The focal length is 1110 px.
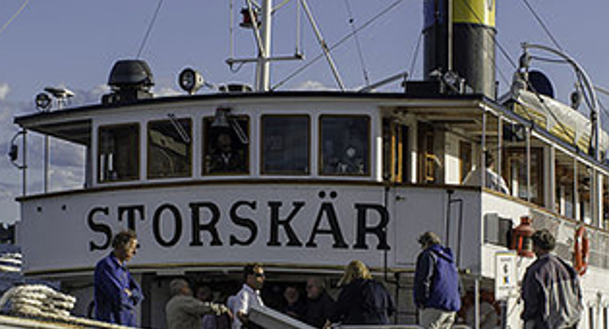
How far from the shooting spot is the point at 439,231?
1183 cm

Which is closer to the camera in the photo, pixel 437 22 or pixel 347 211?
pixel 347 211

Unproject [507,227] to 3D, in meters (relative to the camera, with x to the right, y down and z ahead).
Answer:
(2.28, 0.71, 12.49)

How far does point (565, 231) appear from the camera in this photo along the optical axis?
574 inches

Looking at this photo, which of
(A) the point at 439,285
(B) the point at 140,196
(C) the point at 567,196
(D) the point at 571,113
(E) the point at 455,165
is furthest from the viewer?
(C) the point at 567,196

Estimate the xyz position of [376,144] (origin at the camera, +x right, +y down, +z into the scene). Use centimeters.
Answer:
(80, -22, 1237)

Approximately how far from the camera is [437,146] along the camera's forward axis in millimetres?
14498

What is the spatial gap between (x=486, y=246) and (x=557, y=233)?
2.49 meters

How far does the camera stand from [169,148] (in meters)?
12.9

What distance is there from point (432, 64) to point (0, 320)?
11358 millimetres

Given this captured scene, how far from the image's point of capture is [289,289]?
39.6 ft

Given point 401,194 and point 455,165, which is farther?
point 455,165

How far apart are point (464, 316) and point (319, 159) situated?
2.64 meters

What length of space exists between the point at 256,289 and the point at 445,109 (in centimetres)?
327

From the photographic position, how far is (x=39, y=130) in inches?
555

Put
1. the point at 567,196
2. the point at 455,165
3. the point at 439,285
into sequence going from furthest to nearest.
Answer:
the point at 567,196 > the point at 455,165 > the point at 439,285

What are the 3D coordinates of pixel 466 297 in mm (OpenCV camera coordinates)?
(1911, 1559, 13025)

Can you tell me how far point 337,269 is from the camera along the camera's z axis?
11.8 meters

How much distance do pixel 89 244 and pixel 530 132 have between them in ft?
18.3

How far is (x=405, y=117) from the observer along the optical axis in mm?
13227

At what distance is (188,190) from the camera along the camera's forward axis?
12014 mm

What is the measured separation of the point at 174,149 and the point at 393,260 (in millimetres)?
2930
